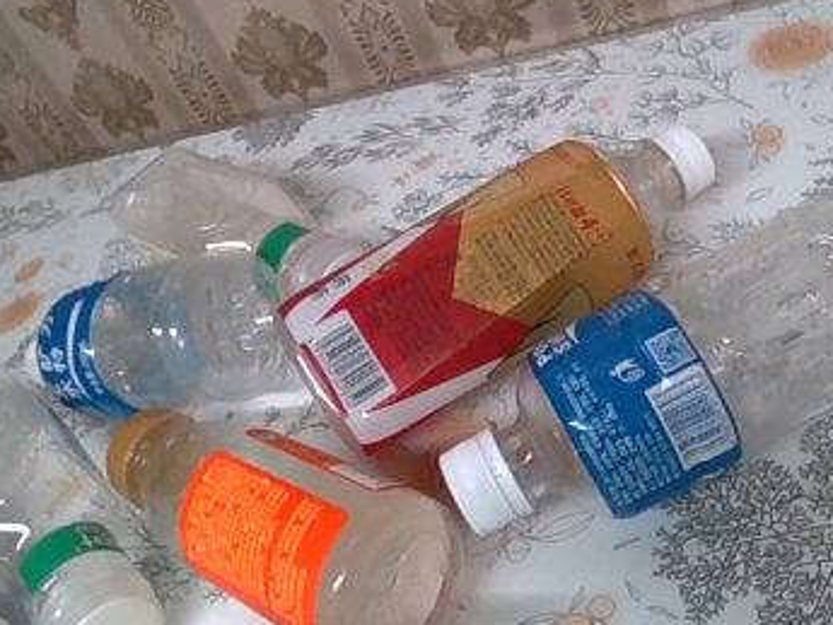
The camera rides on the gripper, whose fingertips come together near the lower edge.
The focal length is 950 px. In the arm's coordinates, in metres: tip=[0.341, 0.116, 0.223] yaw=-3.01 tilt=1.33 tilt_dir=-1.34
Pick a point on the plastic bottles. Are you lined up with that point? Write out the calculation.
Plastic bottles: pixel (467, 278)
Going straight down, the gripper lands: below the image
Gap right in the image ≈ -0.041 m
Gap up in the image ≈ 0.206 m
Image right, in the arm's axes = (cos(yaw), sin(yaw)) = (cos(-3.01), sin(-3.01)) = (-0.991, -0.131)
Image up, in the arm's axes = (-sin(yaw), cos(yaw)) = (0.131, -0.991)
Move = gap right × image right + gap up × image up = -0.041 × (-0.991, -0.131) + 0.206 × (0.131, -0.991) = (0.068, -0.199) m
New position = tip + move = (0.341, 0.116) + (0.068, -0.199) = (0.409, -0.083) m
Length of the move = √(0.068² + (-0.199)²) = 0.210 m
Lined up (within 0.02 m)? 0.210 ≥ 0.02, so no
